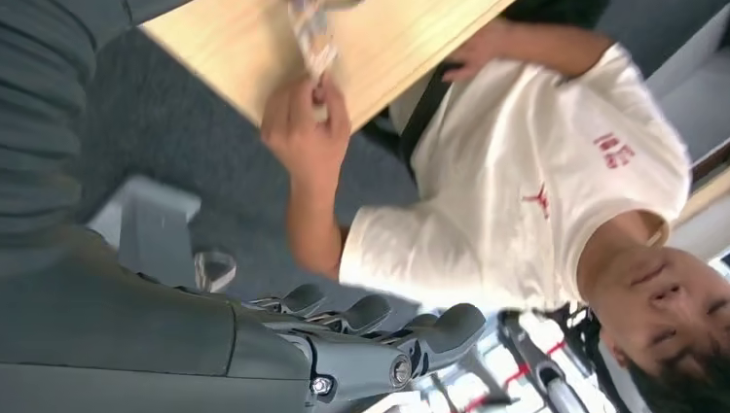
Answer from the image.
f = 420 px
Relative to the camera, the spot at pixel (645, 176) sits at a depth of 618 mm.
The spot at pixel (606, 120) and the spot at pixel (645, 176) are 99 mm apart.
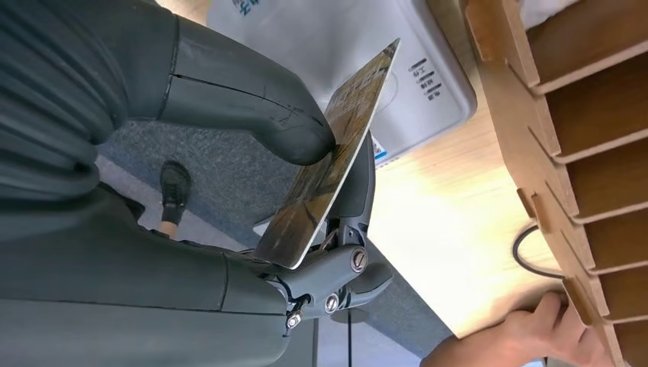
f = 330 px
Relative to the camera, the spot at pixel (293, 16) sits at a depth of 132 mm.
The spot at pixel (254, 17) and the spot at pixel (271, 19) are 7 mm apart.
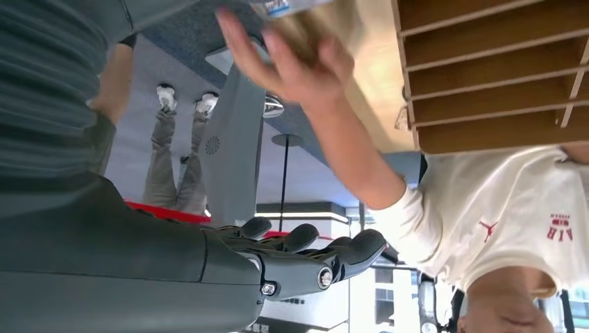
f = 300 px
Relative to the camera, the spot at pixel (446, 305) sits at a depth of 1779 mm.
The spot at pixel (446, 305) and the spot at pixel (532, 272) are 1268 mm apart.
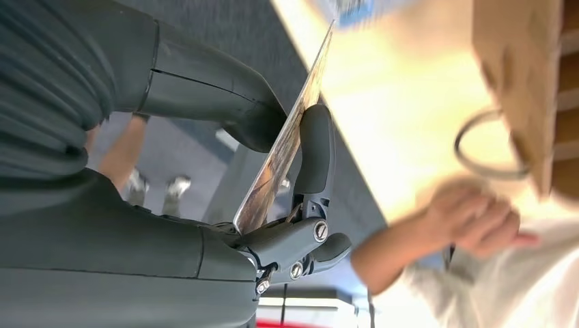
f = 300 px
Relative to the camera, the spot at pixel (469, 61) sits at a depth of 242 mm.
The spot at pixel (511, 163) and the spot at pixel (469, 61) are 185 mm apart.
